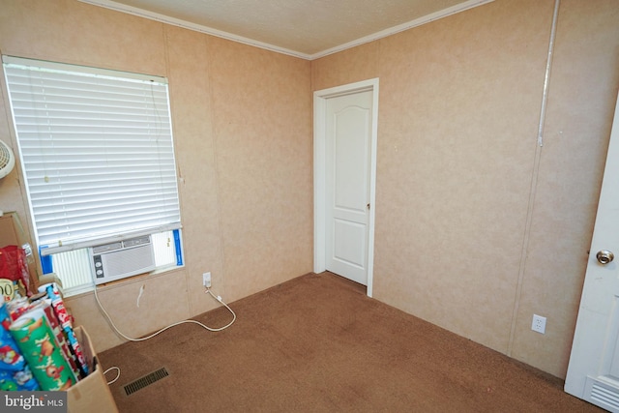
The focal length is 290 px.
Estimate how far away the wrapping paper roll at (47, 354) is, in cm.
103.0
